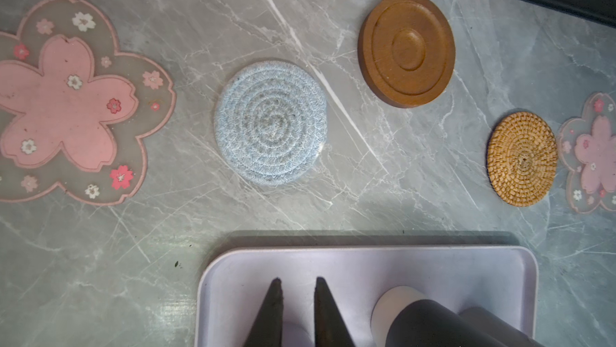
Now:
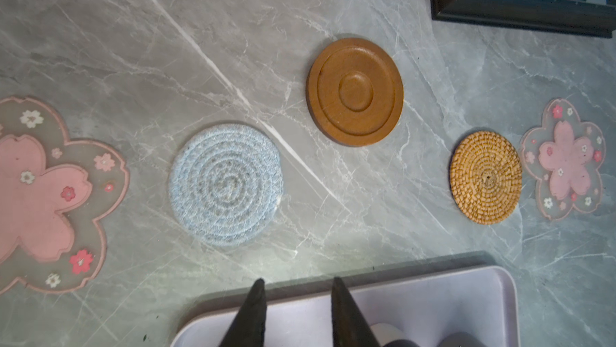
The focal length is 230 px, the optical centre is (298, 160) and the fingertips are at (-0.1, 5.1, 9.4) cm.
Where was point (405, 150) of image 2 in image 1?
[447, 119]
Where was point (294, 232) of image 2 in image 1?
[331, 183]
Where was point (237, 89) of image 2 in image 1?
[290, 28]
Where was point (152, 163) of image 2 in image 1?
[200, 89]
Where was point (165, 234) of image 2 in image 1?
[205, 164]
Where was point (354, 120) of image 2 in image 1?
[403, 79]
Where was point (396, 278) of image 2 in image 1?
[425, 244]
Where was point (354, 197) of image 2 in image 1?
[393, 158]
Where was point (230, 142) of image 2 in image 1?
[280, 80]
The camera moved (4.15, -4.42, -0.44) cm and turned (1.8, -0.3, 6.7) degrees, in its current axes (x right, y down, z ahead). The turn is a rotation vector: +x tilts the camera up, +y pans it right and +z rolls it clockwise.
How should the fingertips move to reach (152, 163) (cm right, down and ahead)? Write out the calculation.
In image 1: (200, 89)
Lens distortion: small, but non-square pixels can throw off triangulation
Depth ≈ 21.0 cm
Right of the camera = (x - centre x) × depth / focal length = (152 - 298) × 21.0 / 230 = -13.3 cm
Down from the camera = (y - centre y) × depth / focal length = (163 - 160) × 21.0 / 230 = 0.3 cm
From the fingertips = (right, down, depth) - fingertips = (-13.3, 0.3, 21.0) - (-0.1, 5.1, 9.4) = (-13.2, -4.8, 11.6) cm
Would the fingertips close on that exact spot? no
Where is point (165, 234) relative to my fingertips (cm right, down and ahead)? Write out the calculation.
In image 1: (205, 164)
Lens distortion: small, but non-square pixels can throw off triangulation
Depth ≈ 21.0 cm
Right of the camera ≈ -12.2 cm
Down from the camera ≈ 6.3 cm
From the fingertips = (right, down, depth) - fingertips = (-12.2, 6.3, 21.0) - (-0.1, 5.1, 9.4) = (-12.1, 1.2, 11.6) cm
Would the fingertips close on that exact spot? no
